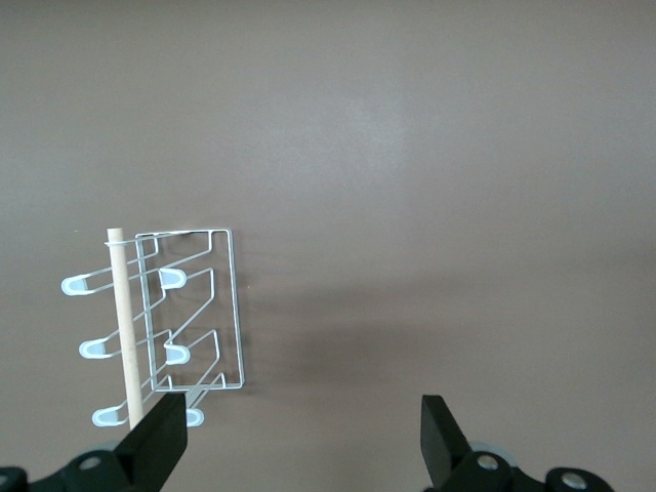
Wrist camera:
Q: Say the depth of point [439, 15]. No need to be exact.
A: roughly 50 cm
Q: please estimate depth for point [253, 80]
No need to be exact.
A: roughly 52 cm
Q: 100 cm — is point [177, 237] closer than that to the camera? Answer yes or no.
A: yes
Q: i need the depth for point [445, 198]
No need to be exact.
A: roughly 53 cm
